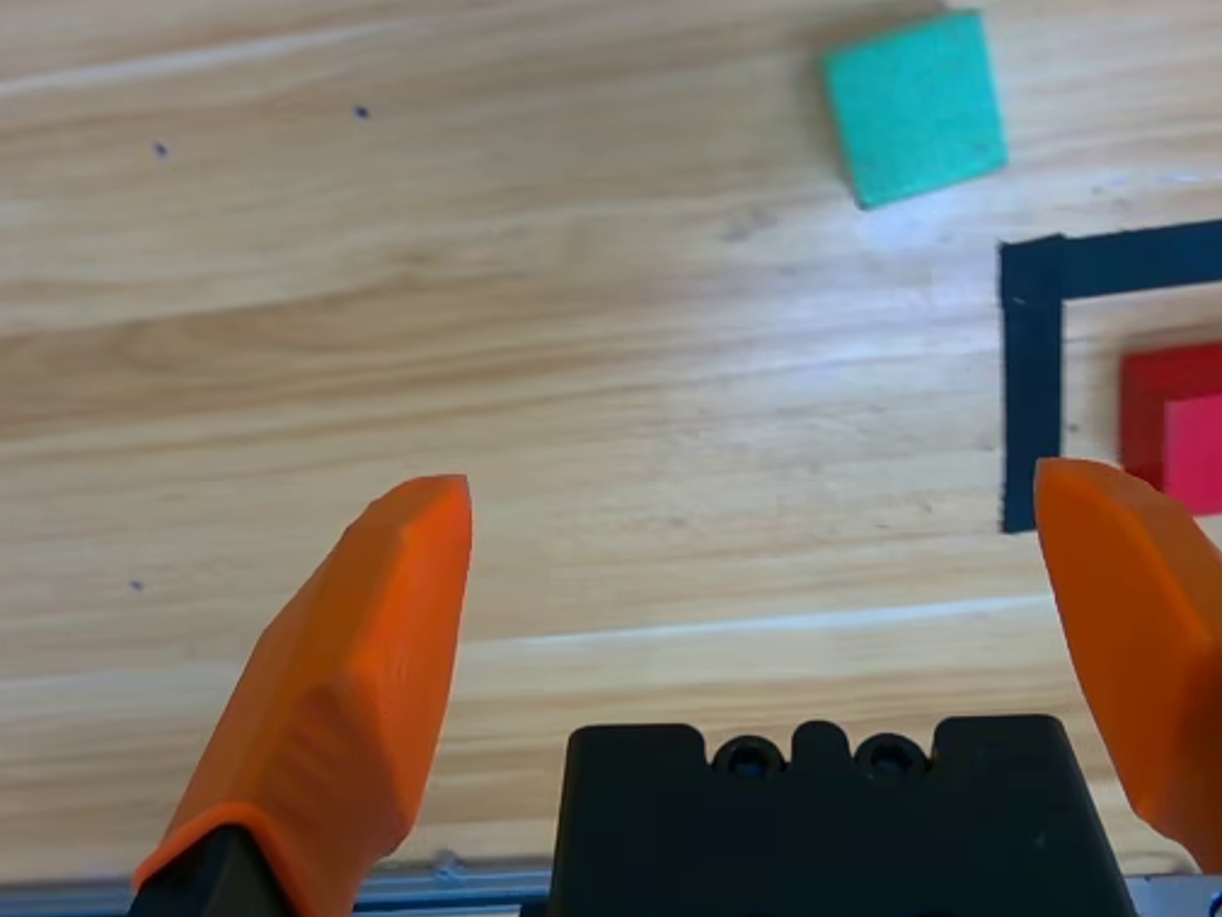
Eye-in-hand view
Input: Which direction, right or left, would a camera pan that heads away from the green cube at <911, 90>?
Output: left
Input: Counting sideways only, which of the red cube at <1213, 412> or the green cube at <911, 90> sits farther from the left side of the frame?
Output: the red cube
